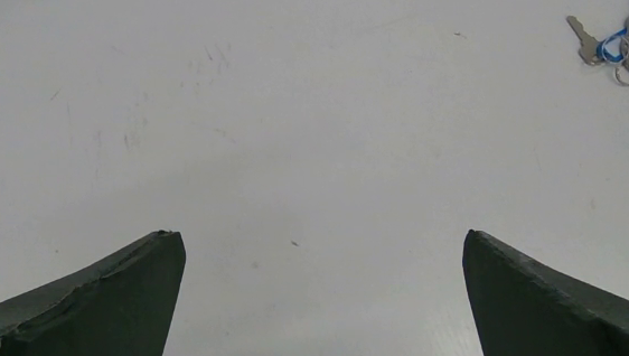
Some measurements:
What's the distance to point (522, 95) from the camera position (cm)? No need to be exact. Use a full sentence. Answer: The distance from the camera to point (522, 95) is 39cm.
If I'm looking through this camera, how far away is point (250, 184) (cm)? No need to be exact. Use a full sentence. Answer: Point (250, 184) lies at roughly 41cm from the camera.
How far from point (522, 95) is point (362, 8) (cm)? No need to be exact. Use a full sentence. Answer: The direct distance between point (362, 8) and point (522, 95) works out to 16cm.
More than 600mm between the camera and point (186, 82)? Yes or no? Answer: no
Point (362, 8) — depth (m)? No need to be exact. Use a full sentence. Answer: The distance from the camera to point (362, 8) is 0.45m.
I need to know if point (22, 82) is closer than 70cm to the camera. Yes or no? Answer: yes
